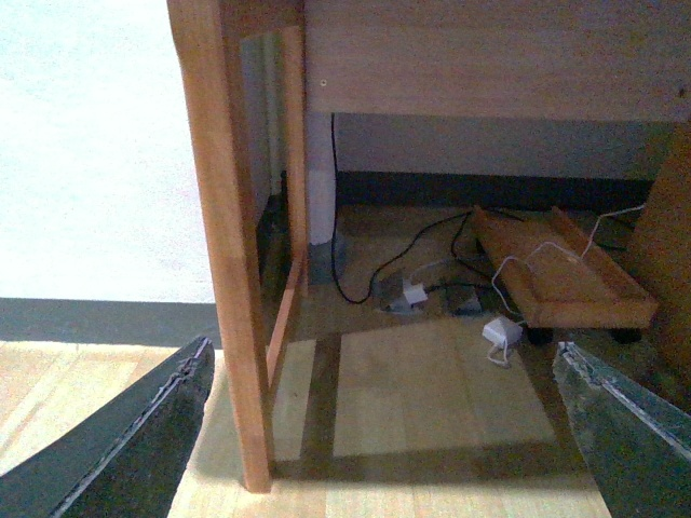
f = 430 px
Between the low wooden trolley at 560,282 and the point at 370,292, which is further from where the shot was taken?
the point at 370,292
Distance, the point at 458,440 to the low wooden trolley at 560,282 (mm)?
~443 millimeters
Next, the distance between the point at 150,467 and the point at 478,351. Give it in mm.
Looks like 884 millimeters.
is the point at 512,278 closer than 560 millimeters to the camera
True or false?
false
